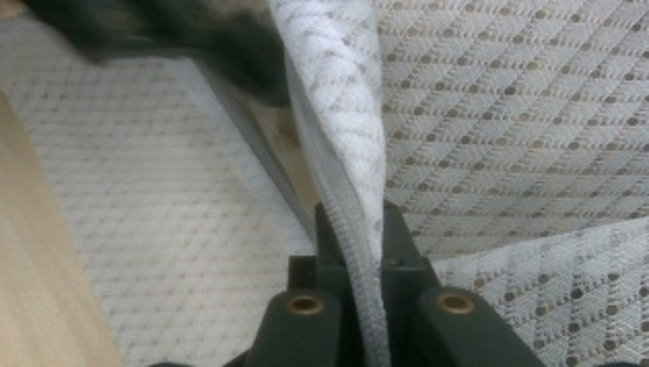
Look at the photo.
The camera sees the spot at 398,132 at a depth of 0.181 m.
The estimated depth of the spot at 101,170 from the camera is 0.189 m.
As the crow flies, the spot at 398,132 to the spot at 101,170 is 0.126 m.
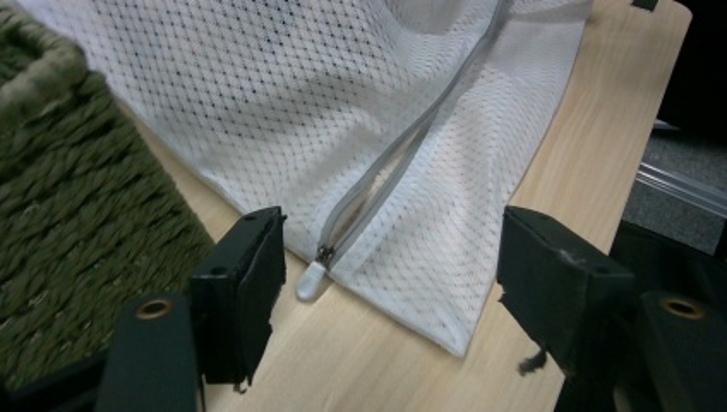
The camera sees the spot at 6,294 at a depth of 0.102 m.
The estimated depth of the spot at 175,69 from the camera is 0.208 m.
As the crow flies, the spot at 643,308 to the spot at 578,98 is 0.279 m.
